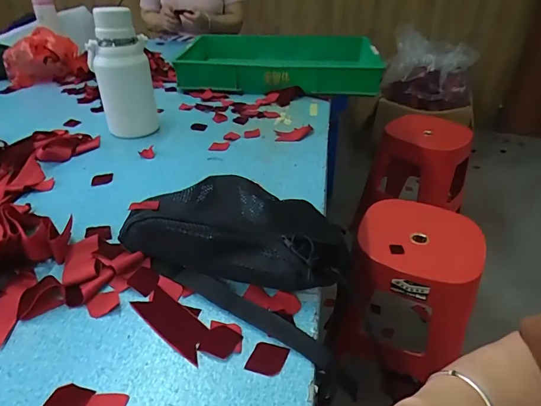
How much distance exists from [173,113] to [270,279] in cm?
59.2

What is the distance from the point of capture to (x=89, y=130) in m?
0.809

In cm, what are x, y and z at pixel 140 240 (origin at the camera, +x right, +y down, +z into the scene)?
(-15.5, 4.5, 46.1)

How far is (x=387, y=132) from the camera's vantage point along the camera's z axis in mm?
1329

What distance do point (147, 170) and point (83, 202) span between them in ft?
0.400

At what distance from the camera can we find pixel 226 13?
1553mm

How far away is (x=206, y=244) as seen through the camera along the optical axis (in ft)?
1.418

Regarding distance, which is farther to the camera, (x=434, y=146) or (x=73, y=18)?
(x=434, y=146)

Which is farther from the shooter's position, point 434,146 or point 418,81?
point 418,81

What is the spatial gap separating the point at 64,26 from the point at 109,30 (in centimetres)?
68.5

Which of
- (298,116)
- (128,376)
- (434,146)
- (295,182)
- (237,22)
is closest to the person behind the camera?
(128,376)

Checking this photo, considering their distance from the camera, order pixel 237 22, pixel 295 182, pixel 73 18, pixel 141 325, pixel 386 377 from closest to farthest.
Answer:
pixel 141 325 < pixel 295 182 < pixel 386 377 < pixel 73 18 < pixel 237 22

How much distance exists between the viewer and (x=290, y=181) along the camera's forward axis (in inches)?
25.55

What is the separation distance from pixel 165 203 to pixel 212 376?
21.6 centimetres

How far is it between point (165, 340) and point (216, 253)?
0.340 feet

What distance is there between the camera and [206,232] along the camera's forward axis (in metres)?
0.428

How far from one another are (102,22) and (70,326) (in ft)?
1.729

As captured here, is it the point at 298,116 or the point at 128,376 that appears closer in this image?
the point at 128,376

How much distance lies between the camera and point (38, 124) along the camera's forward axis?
2.735ft

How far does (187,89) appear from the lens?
99.6cm

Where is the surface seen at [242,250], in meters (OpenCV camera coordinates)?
(-0.031, 0.052, 0.428)

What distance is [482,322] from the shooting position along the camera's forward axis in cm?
134.2

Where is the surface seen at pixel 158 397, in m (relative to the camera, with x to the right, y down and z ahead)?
(-0.099, 0.173, 0.344)
